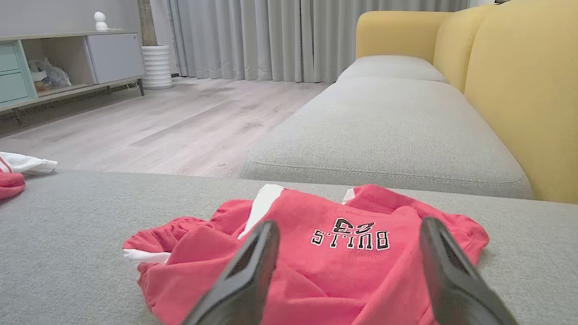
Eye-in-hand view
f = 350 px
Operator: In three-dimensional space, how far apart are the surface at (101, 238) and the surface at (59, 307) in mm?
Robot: 88 mm.
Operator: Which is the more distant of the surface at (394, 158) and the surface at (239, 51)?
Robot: The surface at (239, 51).
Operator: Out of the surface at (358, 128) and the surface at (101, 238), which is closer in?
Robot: The surface at (101, 238).
